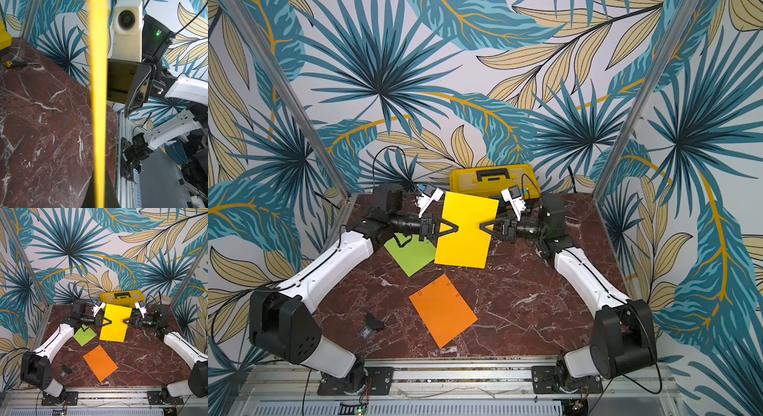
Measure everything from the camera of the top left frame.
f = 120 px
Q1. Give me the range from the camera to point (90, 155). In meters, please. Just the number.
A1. 0.464

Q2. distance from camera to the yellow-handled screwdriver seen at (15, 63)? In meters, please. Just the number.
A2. 0.463

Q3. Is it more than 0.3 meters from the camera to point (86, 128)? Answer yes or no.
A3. Yes

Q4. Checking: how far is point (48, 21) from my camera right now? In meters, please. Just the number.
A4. 0.605

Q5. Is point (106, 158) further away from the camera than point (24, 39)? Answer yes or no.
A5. No

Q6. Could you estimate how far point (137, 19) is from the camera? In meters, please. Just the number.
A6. 0.148

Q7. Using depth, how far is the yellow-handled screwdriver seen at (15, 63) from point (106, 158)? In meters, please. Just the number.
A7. 0.534

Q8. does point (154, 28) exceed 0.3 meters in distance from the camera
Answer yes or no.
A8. No

